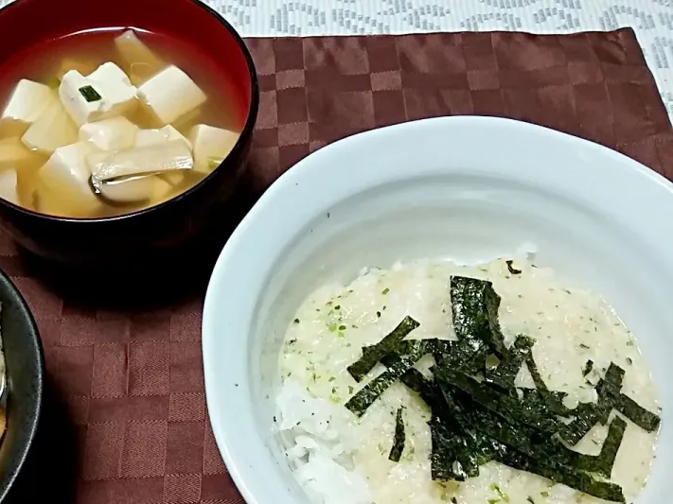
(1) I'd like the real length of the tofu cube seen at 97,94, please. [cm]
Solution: Probably 2.9 cm.
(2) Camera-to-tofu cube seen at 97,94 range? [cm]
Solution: The tofu cube seen at 97,94 sits about 46.4 cm away.
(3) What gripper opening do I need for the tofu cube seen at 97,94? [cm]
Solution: It measures about 1.9 cm.
